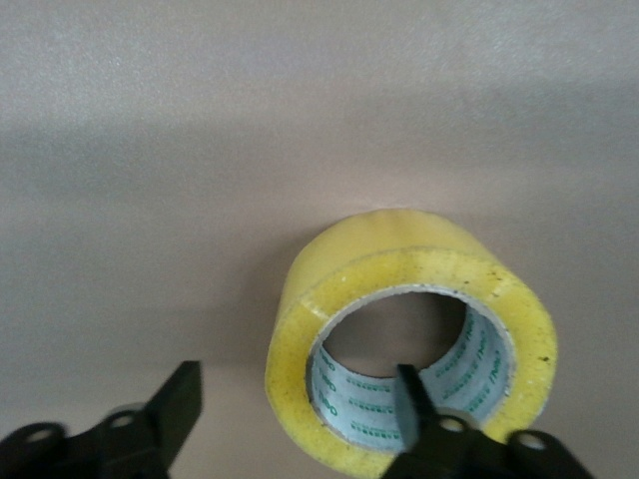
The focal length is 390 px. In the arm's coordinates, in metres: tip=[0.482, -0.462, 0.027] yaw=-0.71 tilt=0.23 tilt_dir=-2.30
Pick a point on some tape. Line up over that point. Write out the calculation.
Tape: at (400, 259)
Where the gripper would land: (298, 390)
Gap right in the image ≈ 0.038 m
Gap up in the image ≈ 0.065 m
Image right, in the arm's axes = (cos(yaw), sin(yaw)) = (cos(-0.71), sin(-0.71)) = (0.758, -0.652)
Image up, in the arm's axes = (-sin(yaw), cos(yaw)) = (0.652, 0.758)
Move = gap right × image right + gap up × image up = 0.038 × (0.758, -0.652) + 0.065 × (0.652, 0.758) = (0.071, 0.024) m
New position = tip + move = (0.482, -0.462) + (0.071, 0.024) = (0.553, -0.438) m
Length of the move = √(0.071² + 0.024²) = 0.075 m
Already lined up (within 0.02 m)? 0.075 ≥ 0.02, so no
